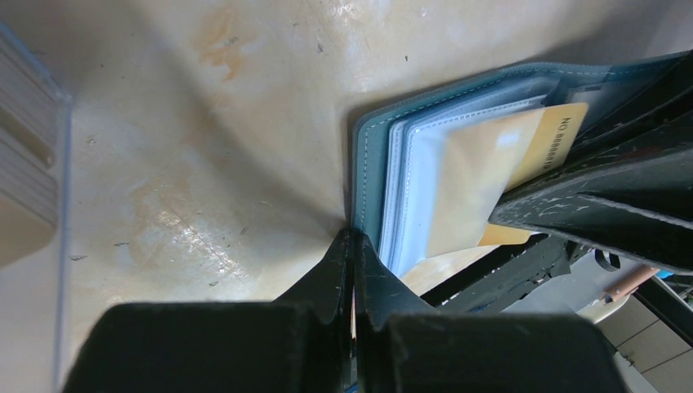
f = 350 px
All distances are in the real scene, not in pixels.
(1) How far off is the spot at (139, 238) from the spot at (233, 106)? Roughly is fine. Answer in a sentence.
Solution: The direct distance between the spot at (233, 106) and the spot at (139, 238) works out to 2 in.
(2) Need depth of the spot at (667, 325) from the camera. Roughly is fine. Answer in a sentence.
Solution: In camera coordinates, the spot at (667, 325) has a depth of 140 in.
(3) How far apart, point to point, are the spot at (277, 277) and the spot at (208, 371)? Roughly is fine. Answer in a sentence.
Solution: The distance separating the spot at (277, 277) and the spot at (208, 371) is roughly 5 in.
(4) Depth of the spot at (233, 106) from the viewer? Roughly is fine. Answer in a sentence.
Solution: From the lens, the spot at (233, 106) is about 3 in away.
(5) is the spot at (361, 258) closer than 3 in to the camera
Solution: no
